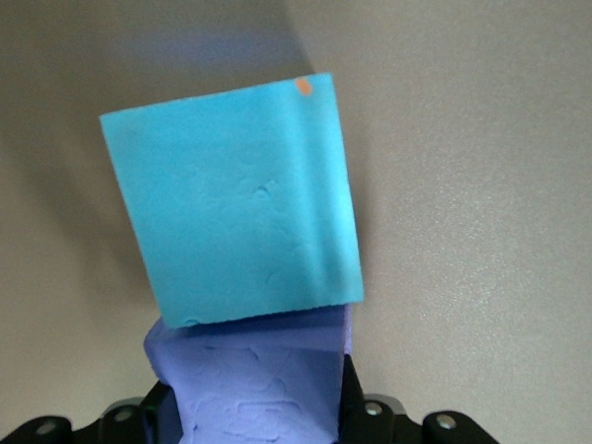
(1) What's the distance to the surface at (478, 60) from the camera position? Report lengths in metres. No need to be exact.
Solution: around 0.14 m
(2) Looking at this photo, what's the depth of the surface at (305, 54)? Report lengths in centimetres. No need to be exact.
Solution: around 15 cm
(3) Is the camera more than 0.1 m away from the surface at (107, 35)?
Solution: yes
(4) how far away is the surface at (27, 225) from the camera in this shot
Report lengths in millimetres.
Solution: around 182 mm
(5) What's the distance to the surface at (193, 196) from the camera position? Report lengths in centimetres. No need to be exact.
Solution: around 10 cm
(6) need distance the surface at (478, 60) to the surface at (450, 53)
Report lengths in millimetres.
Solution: around 10 mm
